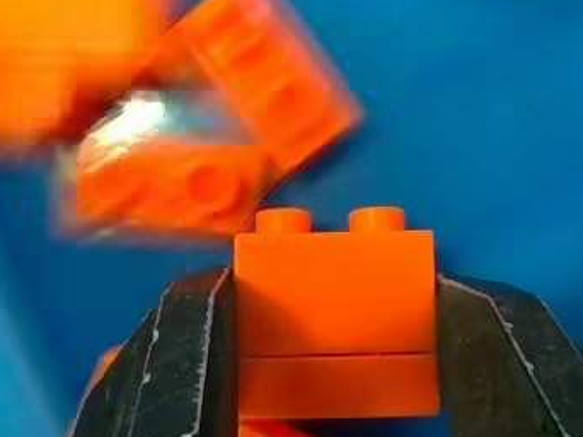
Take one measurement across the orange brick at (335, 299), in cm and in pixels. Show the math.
Real size ≈ 2.9 cm
Edge pixels: (334, 233), (337, 418)
Size in pixels = √((337 − 334)² + (418 − 233)²) = 185 px
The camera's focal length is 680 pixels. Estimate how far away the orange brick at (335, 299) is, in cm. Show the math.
Distance from the camera = focal length × real size ÷ size in pixels = 680 × 2.9 ÷ 185 = 10.7 cm
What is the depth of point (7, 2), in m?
0.113
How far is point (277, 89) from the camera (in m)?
0.114
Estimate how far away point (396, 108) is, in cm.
12.2
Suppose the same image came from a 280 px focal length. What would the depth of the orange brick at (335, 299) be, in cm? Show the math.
Distance from the camera = focal length × real size ÷ size in pixels = 280 × 2.9 ÷ 185 = 4.4 cm
